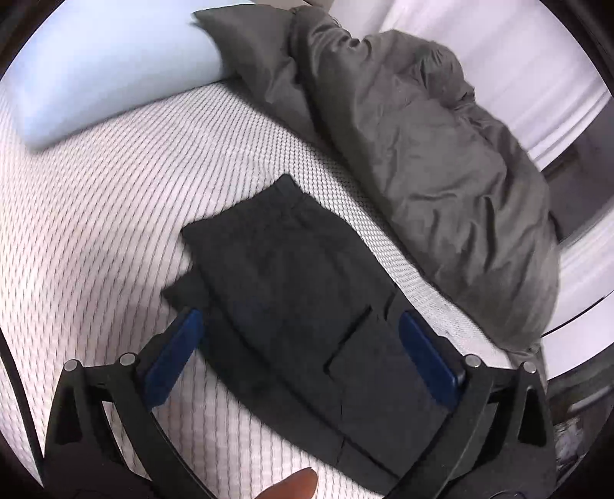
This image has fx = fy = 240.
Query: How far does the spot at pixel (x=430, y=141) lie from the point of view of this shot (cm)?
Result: 38.0 centimeters
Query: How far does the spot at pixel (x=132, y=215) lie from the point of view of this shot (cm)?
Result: 19.9 centimeters
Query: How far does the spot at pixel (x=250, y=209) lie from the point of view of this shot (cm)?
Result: 27.7 centimeters
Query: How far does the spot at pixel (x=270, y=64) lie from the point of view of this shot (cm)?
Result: 30.2 centimeters
